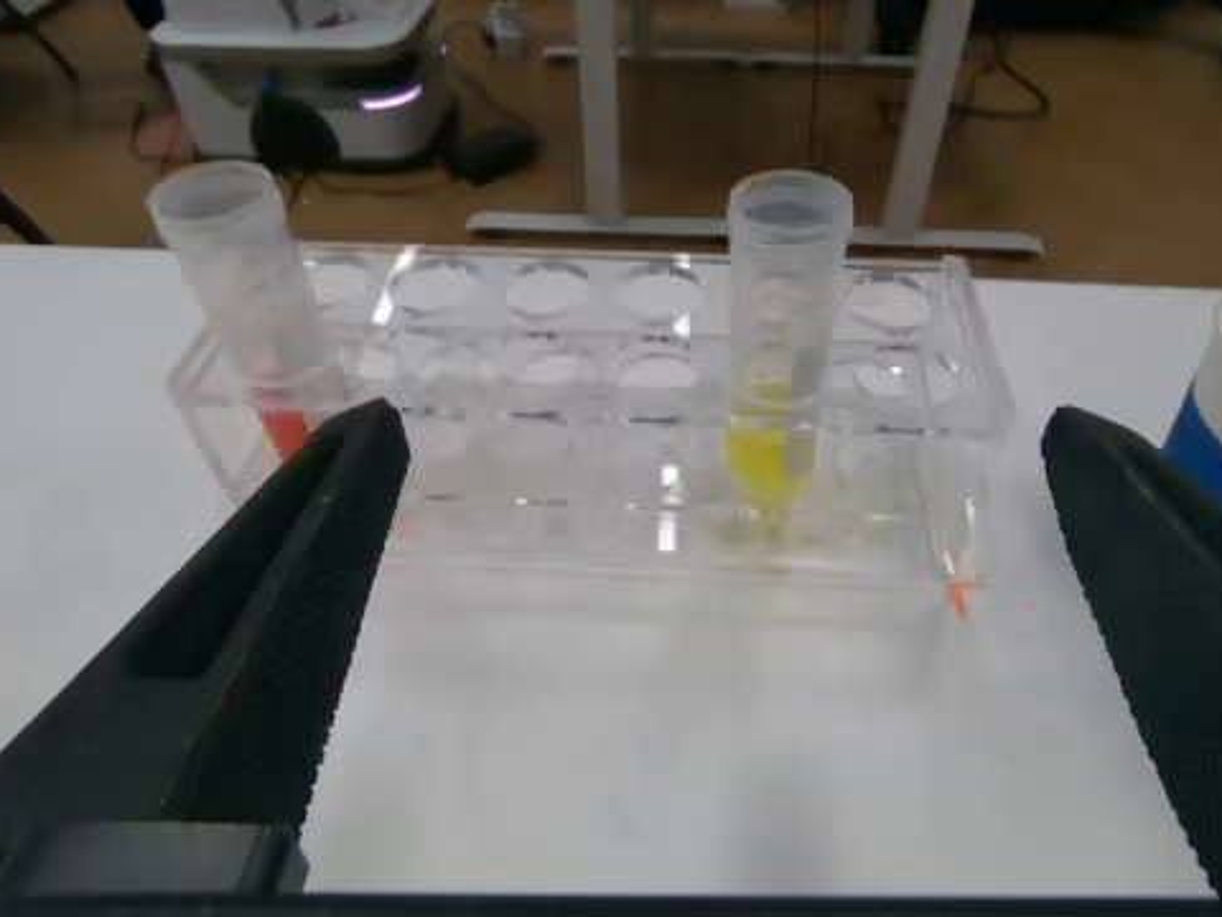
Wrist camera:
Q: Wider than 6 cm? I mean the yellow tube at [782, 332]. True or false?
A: false
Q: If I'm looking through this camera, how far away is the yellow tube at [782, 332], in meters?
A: 0.213
